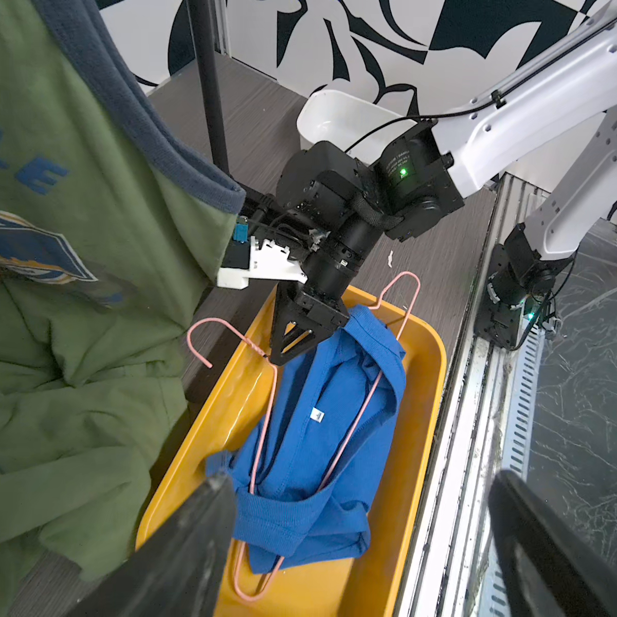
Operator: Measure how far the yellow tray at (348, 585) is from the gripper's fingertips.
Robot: 37.8 centimeters
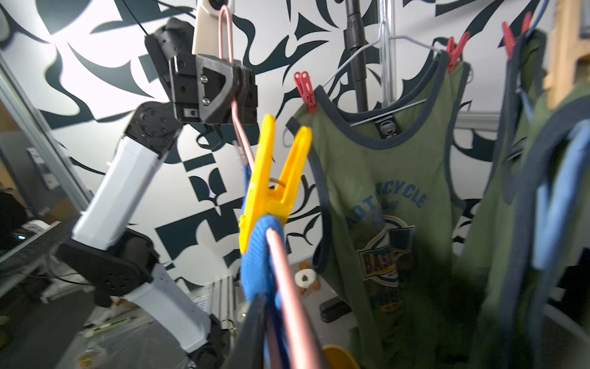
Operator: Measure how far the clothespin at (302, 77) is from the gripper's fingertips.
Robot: 25.9 centimeters
